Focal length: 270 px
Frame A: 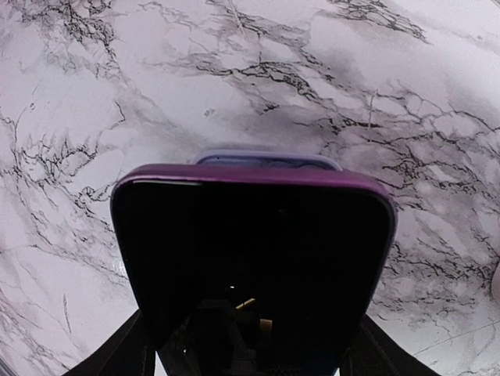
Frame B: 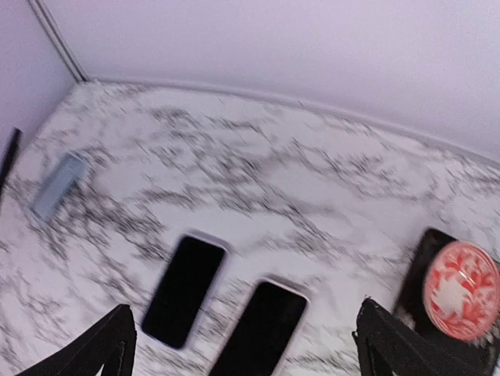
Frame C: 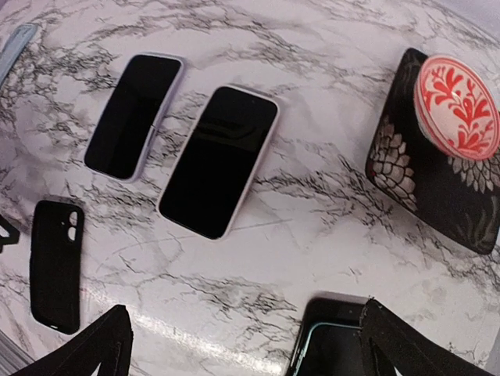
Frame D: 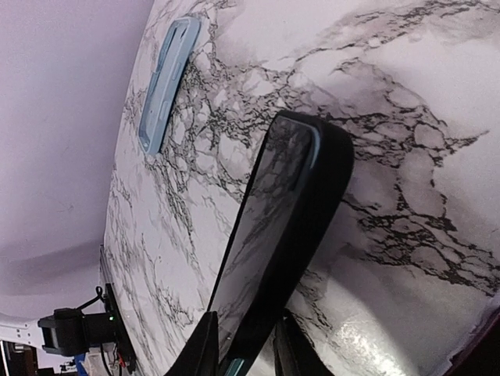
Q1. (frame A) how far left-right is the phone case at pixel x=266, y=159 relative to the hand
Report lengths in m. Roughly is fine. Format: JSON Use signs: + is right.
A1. {"right_m": 0.01}

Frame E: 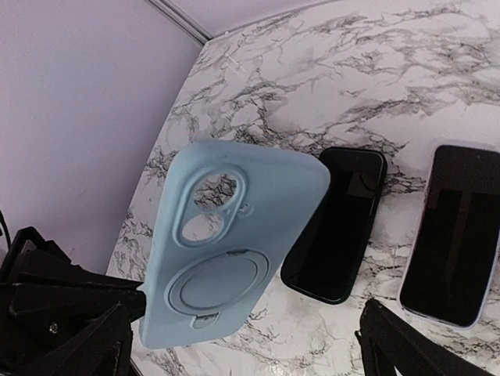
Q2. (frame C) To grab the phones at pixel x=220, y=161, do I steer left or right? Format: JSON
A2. {"value": "left"}

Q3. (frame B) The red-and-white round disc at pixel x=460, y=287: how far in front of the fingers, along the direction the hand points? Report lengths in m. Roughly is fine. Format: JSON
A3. {"value_m": 0.11}

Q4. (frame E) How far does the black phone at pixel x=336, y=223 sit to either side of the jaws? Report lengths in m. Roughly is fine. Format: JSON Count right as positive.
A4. {"right_m": 0.09}

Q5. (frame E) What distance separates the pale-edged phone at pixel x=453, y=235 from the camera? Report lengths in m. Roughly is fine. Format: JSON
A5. {"value_m": 0.17}

